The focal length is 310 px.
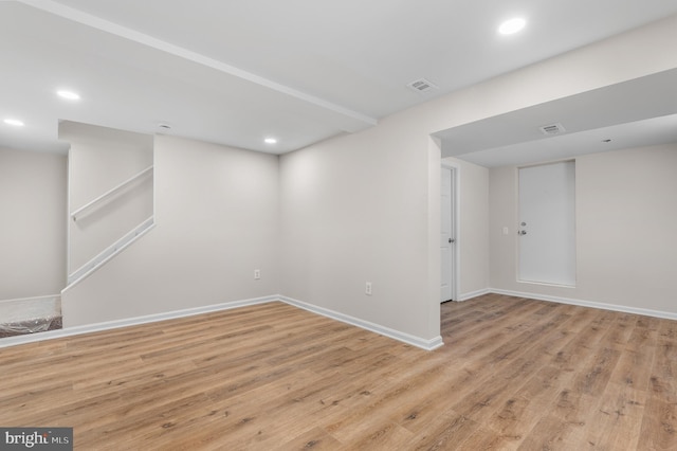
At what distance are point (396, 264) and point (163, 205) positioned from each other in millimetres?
2988

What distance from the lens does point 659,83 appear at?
6.45 feet

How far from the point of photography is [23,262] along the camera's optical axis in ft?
14.4

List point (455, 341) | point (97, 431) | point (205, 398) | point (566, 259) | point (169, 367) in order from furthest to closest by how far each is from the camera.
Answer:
point (566, 259) → point (455, 341) → point (169, 367) → point (205, 398) → point (97, 431)

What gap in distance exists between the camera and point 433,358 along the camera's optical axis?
2.76m

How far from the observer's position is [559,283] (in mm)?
5199

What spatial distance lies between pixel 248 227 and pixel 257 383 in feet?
9.09

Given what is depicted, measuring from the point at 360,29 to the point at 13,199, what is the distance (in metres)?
5.35

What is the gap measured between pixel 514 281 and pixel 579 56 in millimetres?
4337

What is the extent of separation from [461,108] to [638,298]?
13.3 feet

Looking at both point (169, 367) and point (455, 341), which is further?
point (455, 341)

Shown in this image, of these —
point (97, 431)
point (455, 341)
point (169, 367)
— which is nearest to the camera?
point (97, 431)

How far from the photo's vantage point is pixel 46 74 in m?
2.42

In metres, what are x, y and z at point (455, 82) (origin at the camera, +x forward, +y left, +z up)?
(2.64, -1.00, 1.22)

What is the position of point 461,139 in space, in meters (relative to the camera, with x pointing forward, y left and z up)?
(3.16, -1.26, 0.88)

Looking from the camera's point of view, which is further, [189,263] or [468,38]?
[189,263]

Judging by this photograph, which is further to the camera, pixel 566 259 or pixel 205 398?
pixel 566 259

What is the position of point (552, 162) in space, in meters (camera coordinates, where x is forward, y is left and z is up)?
(5.19, -3.60, 1.06)

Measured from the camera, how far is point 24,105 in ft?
9.77

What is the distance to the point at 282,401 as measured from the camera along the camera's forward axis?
6.75 ft

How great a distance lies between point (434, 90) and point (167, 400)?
3.20 m

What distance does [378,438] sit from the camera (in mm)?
1688

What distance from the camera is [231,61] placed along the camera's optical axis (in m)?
2.35
